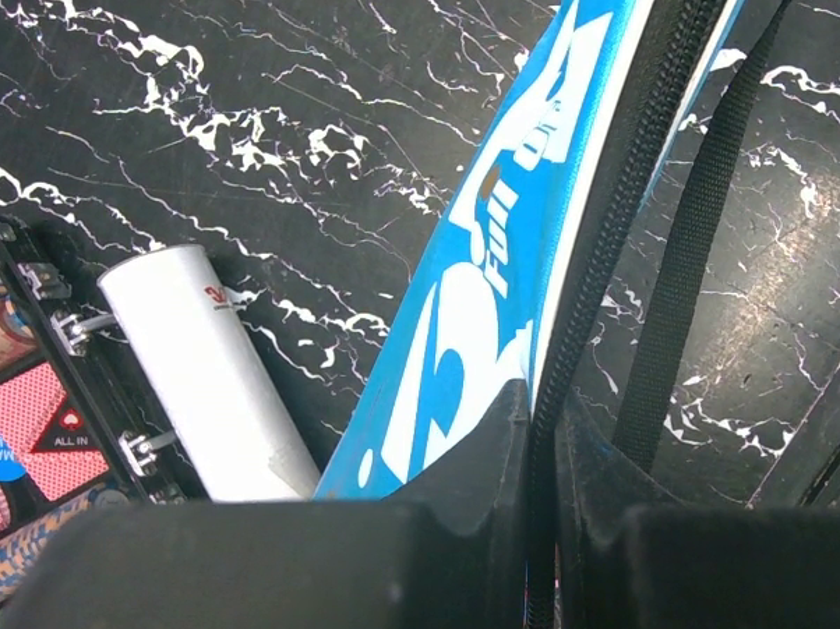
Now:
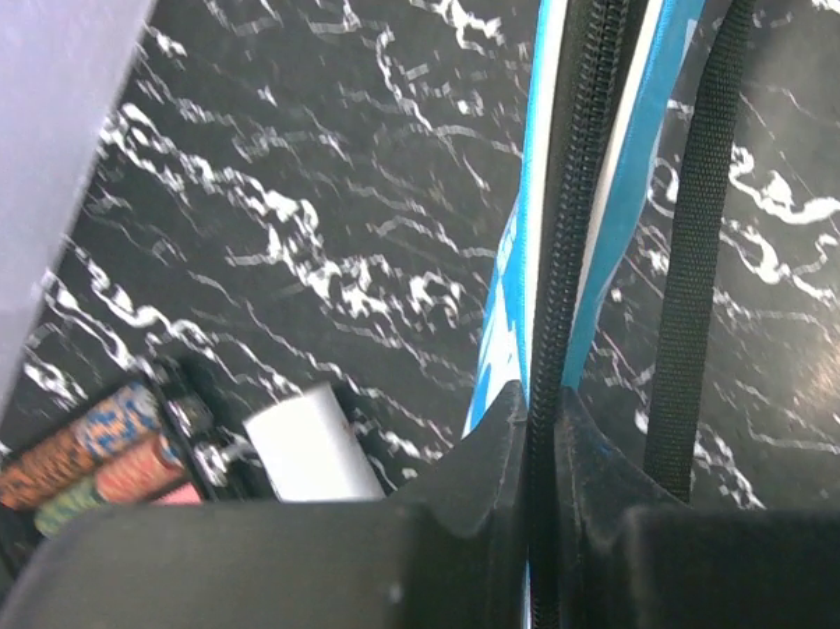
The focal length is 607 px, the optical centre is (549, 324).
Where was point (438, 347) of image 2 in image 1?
[338, 203]
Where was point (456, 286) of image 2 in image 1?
[360, 138]
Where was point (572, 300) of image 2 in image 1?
moved
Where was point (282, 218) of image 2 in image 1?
[161, 62]
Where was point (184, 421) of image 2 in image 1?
[36, 285]
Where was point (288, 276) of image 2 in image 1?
[167, 128]
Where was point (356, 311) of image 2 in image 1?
[247, 166]
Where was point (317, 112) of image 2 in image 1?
out of view
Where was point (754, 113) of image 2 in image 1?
out of view
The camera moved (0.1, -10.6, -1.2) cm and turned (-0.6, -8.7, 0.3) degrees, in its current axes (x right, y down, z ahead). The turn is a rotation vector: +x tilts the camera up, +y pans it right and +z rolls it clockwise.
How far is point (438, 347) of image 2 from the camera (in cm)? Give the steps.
Same point in image 1: (338, 203)
Lens distortion: small
Without the rotation = (338, 203) rotated by (0.6, 8.7, -0.3) degrees = (436, 202)
Shift in y = 202 - 347 = -145 px
Pixels from centre = 202 - 324 = -122 px
Depth = (focal length * move down - pixels from centre * move ahead) / shift = (607 * (-10.6) - (-122) * (-1.2)) / (-145) = (-6434.2 - 146.4) / (-145) = -6580.6 / (-145) = 45.4 cm
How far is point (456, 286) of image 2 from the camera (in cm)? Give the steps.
Same point in image 1: (360, 138)
Lens distortion: small
Without the rotation = (360, 138) rotated by (0.6, 8.7, -0.3) degrees = (456, 138)
Shift in y = 138 - 286 = -148 px
Pixels from centre = 138 - 324 = -186 px
Depth = (focal length * move down - pixels from centre * move ahead) / shift = (607 * (-10.6) - (-186) * (-1.2)) / (-148) = (-6434.2 - 223.2) / (-148) = -6657.4 / (-148) = 45.0 cm
